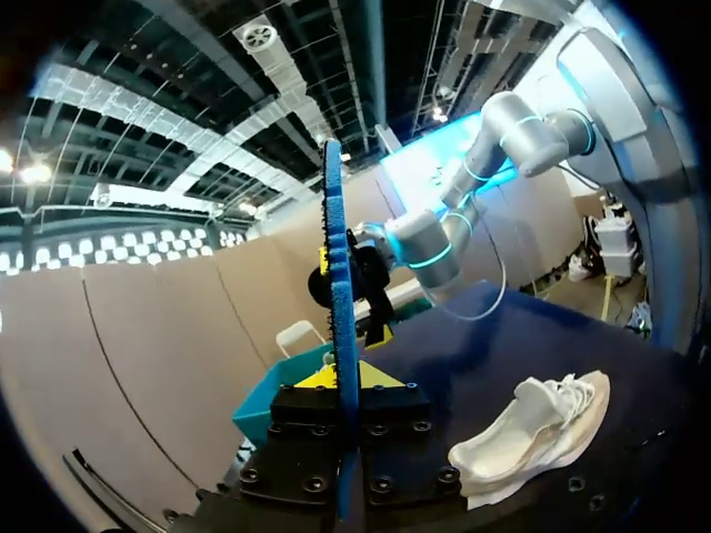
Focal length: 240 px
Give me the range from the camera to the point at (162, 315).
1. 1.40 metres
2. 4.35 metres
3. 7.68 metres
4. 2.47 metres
1
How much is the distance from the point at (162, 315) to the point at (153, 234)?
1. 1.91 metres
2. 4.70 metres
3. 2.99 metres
2
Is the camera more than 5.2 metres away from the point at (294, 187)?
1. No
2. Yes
2
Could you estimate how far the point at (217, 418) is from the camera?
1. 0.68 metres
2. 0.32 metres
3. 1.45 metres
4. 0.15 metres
3
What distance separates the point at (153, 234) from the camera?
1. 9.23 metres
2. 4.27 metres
2
